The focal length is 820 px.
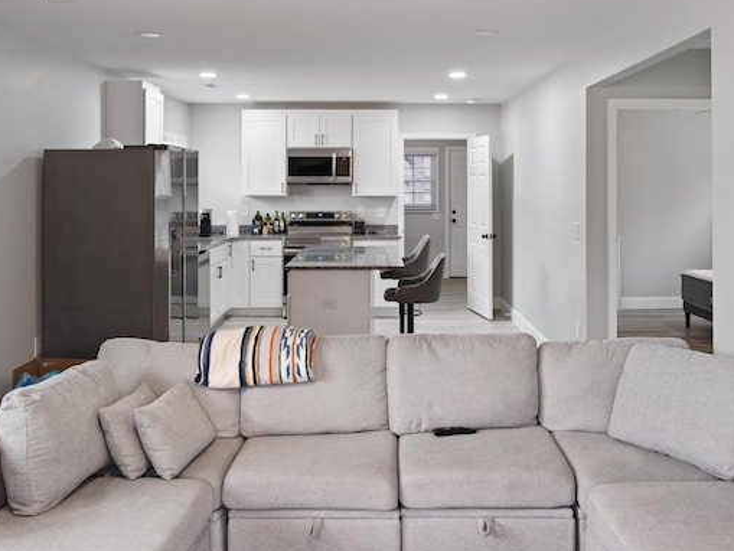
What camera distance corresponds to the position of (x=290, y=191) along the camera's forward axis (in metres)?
9.64

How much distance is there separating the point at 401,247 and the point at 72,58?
4.42 m

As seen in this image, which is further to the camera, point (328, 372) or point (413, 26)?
point (413, 26)

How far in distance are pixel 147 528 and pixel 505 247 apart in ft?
25.8

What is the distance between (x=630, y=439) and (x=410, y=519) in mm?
904

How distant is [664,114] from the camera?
9281mm

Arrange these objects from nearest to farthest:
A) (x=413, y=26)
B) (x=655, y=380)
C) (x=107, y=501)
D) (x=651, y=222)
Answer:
(x=107, y=501)
(x=655, y=380)
(x=413, y=26)
(x=651, y=222)

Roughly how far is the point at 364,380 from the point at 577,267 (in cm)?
317

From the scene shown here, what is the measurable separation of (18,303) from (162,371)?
253 cm

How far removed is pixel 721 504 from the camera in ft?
8.13

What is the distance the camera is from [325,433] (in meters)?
3.23

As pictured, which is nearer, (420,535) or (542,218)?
(420,535)

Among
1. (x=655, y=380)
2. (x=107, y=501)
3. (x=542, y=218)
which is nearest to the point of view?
(x=107, y=501)

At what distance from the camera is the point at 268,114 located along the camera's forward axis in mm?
9191

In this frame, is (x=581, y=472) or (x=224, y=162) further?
(x=224, y=162)

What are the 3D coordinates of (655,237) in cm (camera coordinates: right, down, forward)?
(333, -44, 944)

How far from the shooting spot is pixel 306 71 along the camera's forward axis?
691cm

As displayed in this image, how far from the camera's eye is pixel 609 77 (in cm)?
524

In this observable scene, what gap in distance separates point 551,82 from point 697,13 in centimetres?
308

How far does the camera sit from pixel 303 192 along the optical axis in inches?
380

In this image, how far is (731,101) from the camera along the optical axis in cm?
352

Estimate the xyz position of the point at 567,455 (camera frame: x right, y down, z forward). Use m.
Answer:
(0.73, 0.65, 2.97)

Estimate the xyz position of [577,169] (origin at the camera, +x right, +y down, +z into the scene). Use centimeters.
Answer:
(154, -77, 598)
